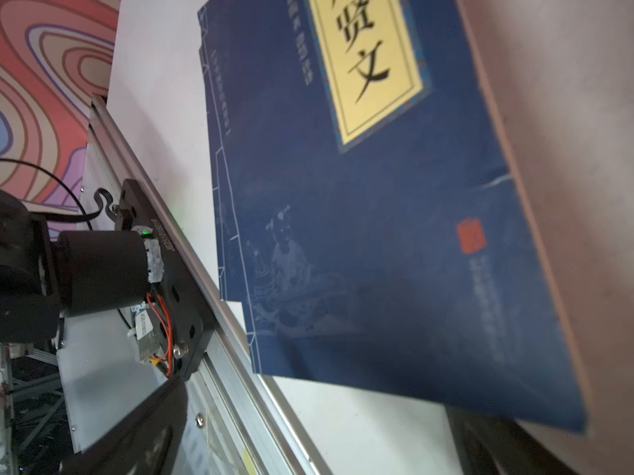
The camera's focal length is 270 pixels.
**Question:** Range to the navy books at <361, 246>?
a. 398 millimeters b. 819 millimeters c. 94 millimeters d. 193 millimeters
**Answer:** c

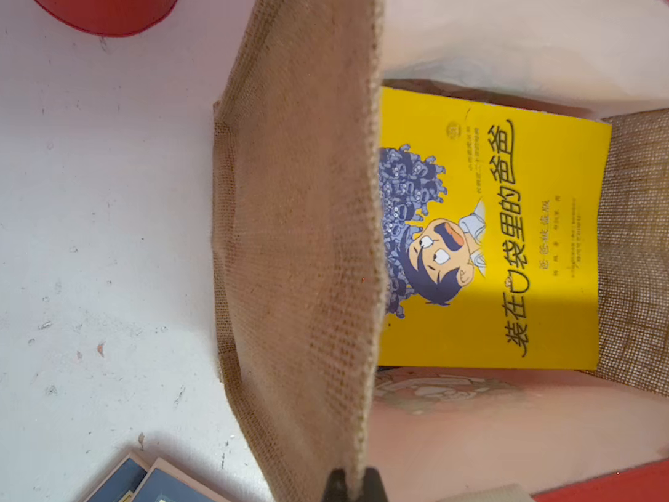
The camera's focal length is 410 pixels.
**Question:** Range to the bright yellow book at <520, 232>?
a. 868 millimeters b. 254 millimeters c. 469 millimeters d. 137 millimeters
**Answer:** b

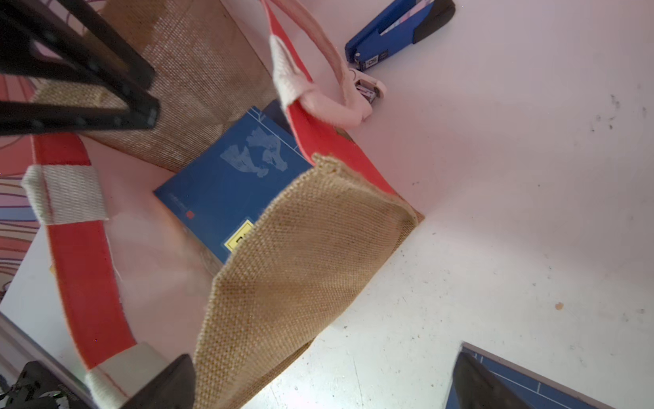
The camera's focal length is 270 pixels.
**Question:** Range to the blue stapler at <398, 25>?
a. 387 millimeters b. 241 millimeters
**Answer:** a

